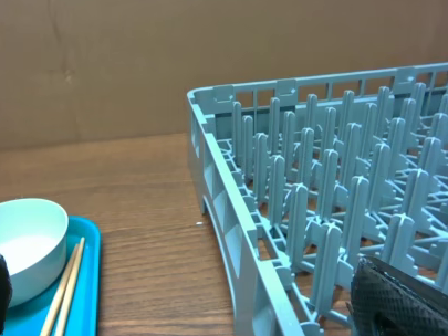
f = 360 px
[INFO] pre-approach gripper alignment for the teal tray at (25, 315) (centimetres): left: 13 and down: 19
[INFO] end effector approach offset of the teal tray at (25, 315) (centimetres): 15
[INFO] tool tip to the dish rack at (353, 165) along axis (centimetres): 28
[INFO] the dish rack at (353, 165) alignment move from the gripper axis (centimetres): right: 19 and down: 11
